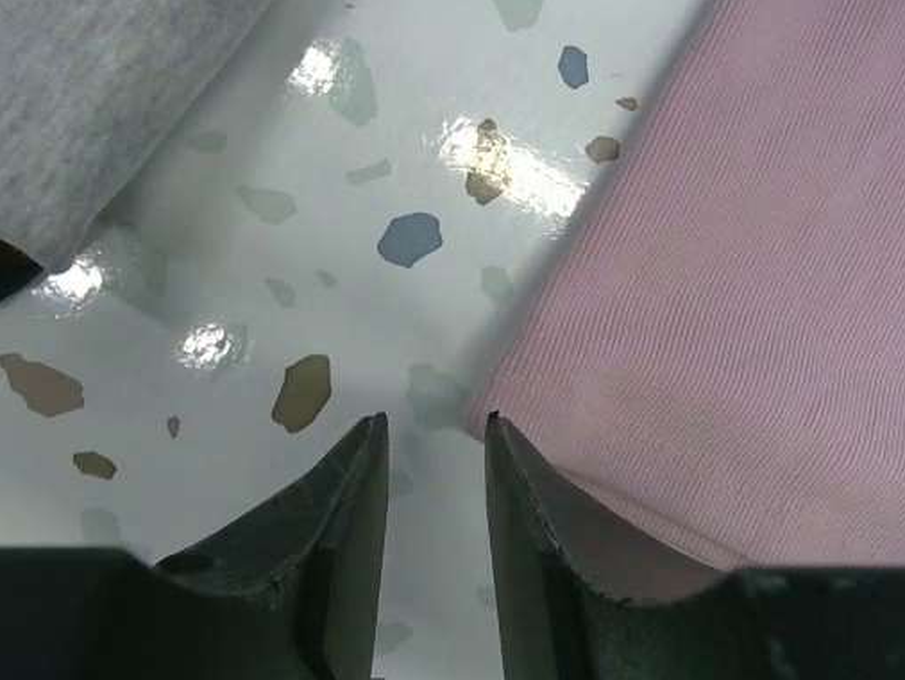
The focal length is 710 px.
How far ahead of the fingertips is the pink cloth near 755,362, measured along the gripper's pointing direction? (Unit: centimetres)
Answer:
3.3 cm
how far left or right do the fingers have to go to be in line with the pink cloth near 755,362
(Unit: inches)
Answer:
3.3 in right
